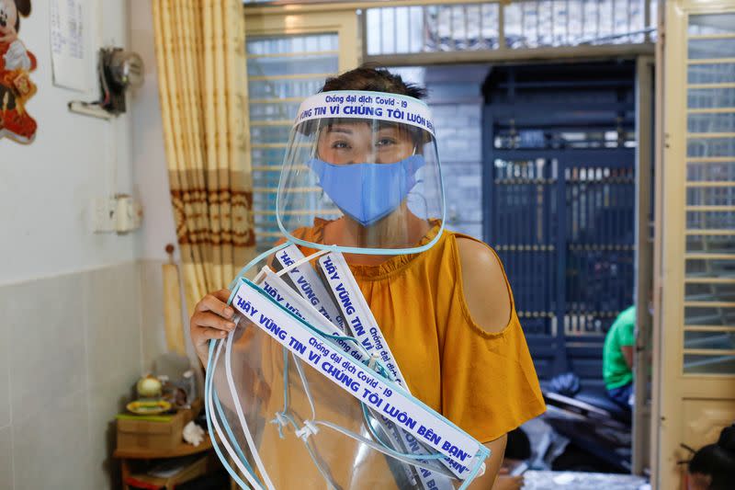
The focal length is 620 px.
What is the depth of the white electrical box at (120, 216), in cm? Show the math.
Edge pixels: (91, 214), (142, 214)
Actual span ≈ 18.6 cm
Apparent span = 142 − 91 = 51 px
Distance = focal length × actual span ÷ apparent span = 620 × 18.6 ÷ 51 = 226.1 cm
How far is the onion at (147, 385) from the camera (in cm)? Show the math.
Edge pixels: (135, 385), (162, 385)
Actual span ≈ 9.8 cm
Apparent span = 162 − 135 = 27 px
Distance = focal length × actual span ÷ apparent span = 620 × 9.8 ÷ 27 = 225.0 cm
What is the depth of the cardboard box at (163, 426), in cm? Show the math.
Edge pixels: (115, 427), (197, 415)
Actual span ≈ 29.4 cm
Apparent span = √((197 − 115)² + (427 − 415)²) = 83 px
Distance = focal length × actual span ÷ apparent span = 620 × 29.4 ÷ 83 = 219.6 cm
